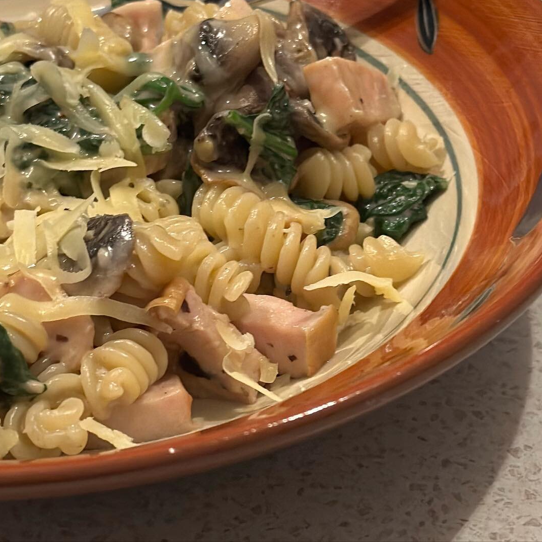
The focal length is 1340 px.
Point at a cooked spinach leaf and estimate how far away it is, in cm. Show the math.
Location: (270, 136)
Edge pixels: (272, 91), (285, 184)
Span in the image = √((285 − 272)² + (184 − 91)²) = 94 px
Real span ≈ 2.2 cm
Depth = focal length × real span ÷ span in the image = 1340 × 2.2 ÷ 94 = 31.4 cm
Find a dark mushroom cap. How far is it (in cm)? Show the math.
Location: (106, 255)
Edge pixels: (91, 295), (119, 215)
Span in the image = √((119 − 91)² + (295 − 215)²) = 85 px
Real span ≈ 1.8 cm
Depth = focal length × real span ÷ span in the image = 1340 × 1.8 ÷ 85 = 28.4 cm
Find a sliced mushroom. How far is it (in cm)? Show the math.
Location: (224, 54)
Edge pixels: (203, 90), (251, 15)
Span in the image = √((251 − 203)² + (90 − 15)²) = 89 px
Real span ≈ 2.1 cm
Depth = focal length × real span ÷ span in the image = 1340 × 2.1 ÷ 89 = 31.6 cm
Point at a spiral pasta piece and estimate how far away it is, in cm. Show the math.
Location: (186, 261)
Edge pixels: (135, 241), (253, 288)
Span in the image = √((253 − 135)² + (288 − 241)²) = 127 px
Real span ≈ 2.7 cm
Depth = focal length × real span ÷ span in the image = 1340 × 2.7 ÷ 127 = 28.5 cm
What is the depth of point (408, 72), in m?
0.347
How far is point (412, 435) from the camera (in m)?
0.287
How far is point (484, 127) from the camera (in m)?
0.322
